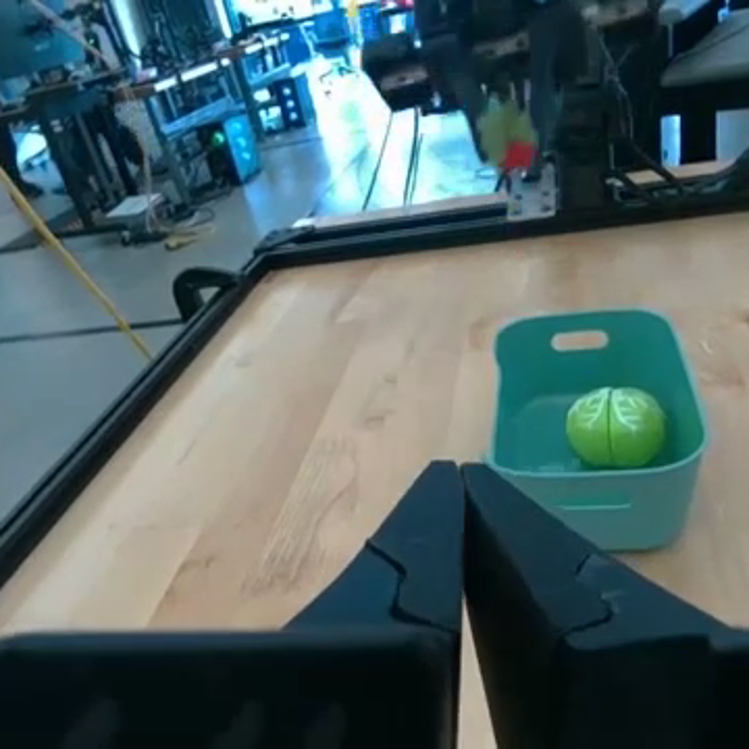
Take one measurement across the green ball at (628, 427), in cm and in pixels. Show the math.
Physical size ≈ 5.0 cm
Edges: (566, 427), (664, 427)
Size in the image = 664 - 566 = 98 px
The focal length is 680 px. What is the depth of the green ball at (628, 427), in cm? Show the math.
Distance = focal length × physical size / size in the image = 680 × 5.0 / 98 = 34.7 cm
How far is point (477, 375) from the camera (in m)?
0.495
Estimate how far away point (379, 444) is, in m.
0.444
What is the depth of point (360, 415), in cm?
47.9
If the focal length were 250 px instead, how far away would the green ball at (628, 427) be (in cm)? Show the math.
Distance = focal length × physical size / size in the image = 250 × 5.0 / 98 = 12.8 cm
